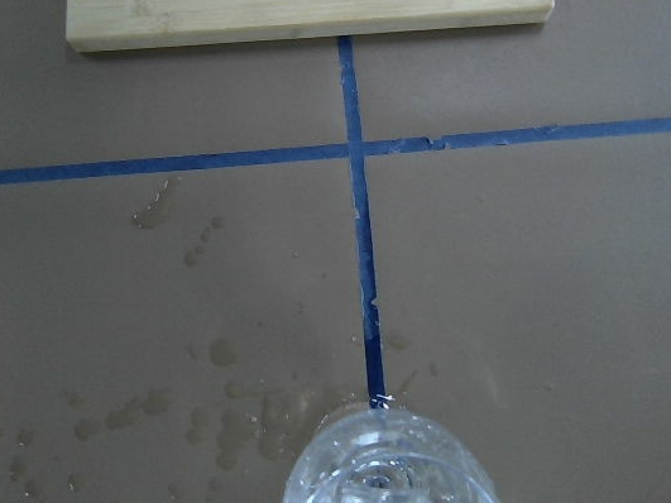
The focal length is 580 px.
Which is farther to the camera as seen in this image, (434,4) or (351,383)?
(434,4)

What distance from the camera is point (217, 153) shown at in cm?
39.2

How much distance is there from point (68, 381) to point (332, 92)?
254mm

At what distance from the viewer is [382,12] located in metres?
0.392

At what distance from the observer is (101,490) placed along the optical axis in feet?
1.159

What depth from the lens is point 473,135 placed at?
39.4 centimetres

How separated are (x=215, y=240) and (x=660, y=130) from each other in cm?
30.7

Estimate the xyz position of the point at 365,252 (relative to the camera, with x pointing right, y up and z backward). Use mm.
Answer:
(20, 0, -380)

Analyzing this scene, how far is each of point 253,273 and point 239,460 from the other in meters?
0.115

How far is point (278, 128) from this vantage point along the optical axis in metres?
0.395

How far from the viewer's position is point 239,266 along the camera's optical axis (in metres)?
0.378

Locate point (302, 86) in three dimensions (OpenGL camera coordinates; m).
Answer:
(-0.023, 0.113, -0.401)

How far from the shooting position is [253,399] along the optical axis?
14.28 inches

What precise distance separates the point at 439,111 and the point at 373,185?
0.069 m

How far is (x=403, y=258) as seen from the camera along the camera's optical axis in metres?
0.379

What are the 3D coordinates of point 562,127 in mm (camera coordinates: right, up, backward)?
(154, 84, -395)

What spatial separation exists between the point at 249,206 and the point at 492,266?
16.3 cm

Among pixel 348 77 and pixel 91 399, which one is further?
pixel 348 77

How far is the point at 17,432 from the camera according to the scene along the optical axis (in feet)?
1.180

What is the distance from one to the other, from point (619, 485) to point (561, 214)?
0.170 metres
